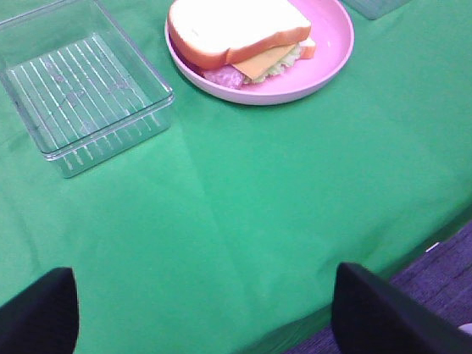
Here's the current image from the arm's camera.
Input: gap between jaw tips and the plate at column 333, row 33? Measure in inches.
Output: 17.7
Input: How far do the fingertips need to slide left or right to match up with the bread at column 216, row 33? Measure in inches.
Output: right by 0.7
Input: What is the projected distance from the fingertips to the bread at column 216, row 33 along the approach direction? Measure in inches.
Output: 14.1
